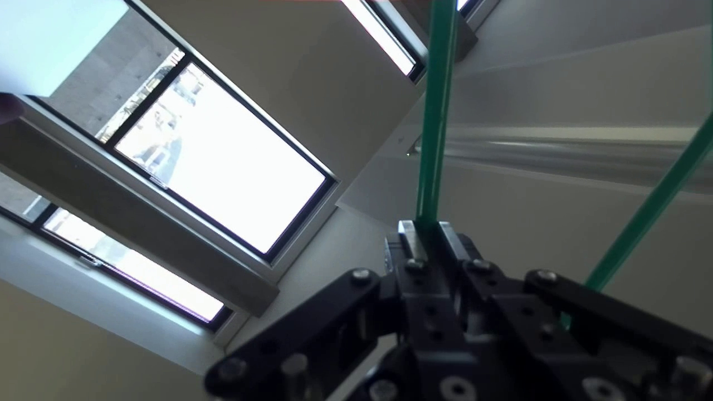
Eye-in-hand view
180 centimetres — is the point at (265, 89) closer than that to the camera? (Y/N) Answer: N
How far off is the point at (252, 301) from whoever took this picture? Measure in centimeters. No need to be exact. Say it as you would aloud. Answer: three hundred twenty-two centimetres
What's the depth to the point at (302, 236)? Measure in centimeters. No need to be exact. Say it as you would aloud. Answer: three hundred fifty centimetres
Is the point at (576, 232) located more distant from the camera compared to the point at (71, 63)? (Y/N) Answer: N
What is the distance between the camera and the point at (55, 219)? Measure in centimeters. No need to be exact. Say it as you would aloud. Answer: two hundred ninety-four centimetres
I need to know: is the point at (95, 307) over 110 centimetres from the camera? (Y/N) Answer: Y
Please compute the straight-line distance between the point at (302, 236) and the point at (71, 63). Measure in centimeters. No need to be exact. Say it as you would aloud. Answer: two hundred eight centimetres
